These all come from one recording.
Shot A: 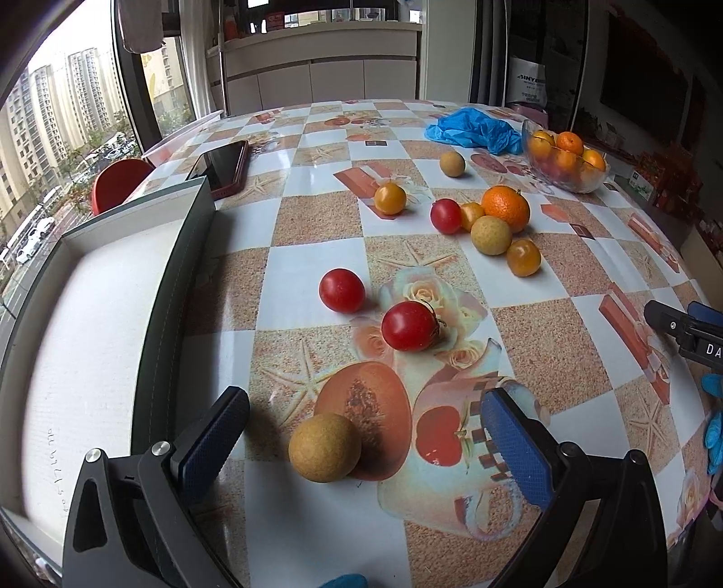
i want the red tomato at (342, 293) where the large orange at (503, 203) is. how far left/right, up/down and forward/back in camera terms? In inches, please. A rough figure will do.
4 right, 3 up, 1 forward
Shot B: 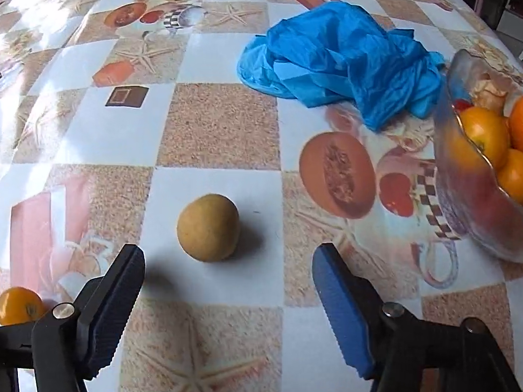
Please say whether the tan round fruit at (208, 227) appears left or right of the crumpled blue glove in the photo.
left
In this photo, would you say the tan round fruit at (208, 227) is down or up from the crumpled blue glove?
down
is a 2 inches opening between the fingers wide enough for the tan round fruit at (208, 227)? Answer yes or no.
yes
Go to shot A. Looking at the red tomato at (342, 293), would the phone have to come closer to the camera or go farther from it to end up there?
closer
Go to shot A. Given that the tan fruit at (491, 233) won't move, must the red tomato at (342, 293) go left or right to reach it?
right
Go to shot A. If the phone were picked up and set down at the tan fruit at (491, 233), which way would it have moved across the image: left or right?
right
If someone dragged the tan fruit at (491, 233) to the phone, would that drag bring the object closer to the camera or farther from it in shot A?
farther
